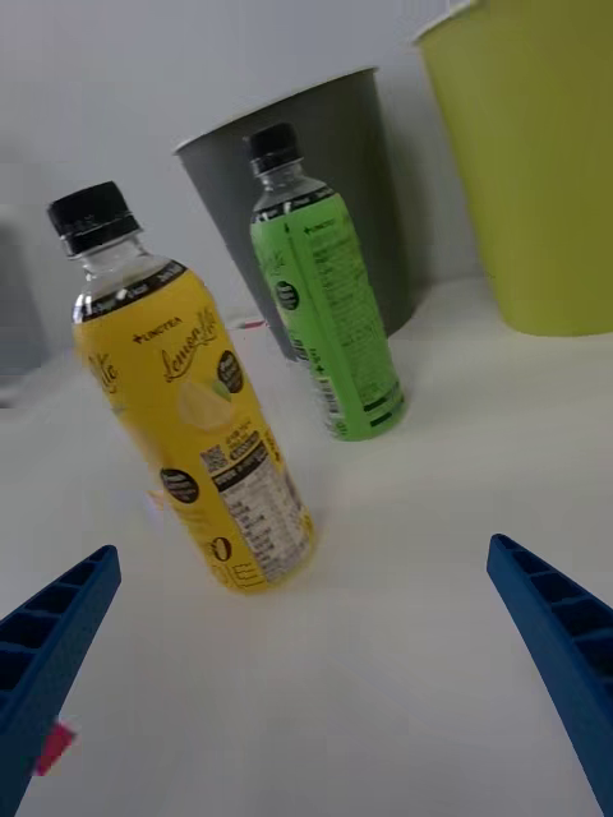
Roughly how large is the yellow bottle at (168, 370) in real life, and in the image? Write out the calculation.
Actual size ≈ 20.1 cm
Edge pixels: (78, 191), (275, 584)
Size in pixels = √((275 − 78)² + (584 − 191)²) = 440 px
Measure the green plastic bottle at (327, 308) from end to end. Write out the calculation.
Actual size ≈ 20.3 cm
Edge pixels: (267, 129), (370, 436)
Size in pixels = √((370 − 267)² + (436 − 129)²) = 324 px
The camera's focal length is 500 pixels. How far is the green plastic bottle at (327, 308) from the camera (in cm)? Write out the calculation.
Depth = focal length × actual size / size in pixels = 500 × 20.3 / 324 = 31.3 cm
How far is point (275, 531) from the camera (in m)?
0.251
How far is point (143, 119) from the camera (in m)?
0.650
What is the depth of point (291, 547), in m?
0.260
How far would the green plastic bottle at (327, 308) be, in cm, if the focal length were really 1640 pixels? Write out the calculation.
Depth = focal length × actual size / size in pixels = 1640 × 20.3 / 324 = 102.8 cm
